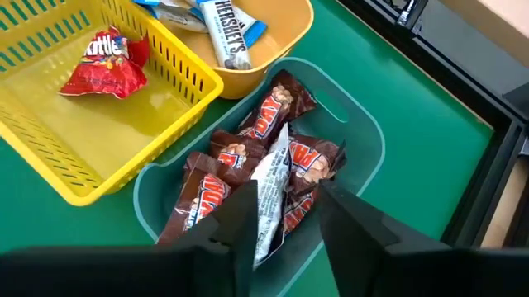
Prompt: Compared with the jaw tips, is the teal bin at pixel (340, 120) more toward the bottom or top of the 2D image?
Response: top

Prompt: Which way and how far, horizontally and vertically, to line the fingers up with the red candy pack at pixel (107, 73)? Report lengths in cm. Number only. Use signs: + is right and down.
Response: (-12.3, -3.8)

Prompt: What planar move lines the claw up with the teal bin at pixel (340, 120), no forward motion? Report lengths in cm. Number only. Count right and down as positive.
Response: (+4.9, -0.2)

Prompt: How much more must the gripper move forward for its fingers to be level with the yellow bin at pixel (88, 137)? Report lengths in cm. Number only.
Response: 9.9

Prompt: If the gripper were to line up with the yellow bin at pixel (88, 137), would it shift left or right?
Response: left

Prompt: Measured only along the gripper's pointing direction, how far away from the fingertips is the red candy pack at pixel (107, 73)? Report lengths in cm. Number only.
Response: 10.3

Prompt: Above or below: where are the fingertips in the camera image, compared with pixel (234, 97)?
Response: below

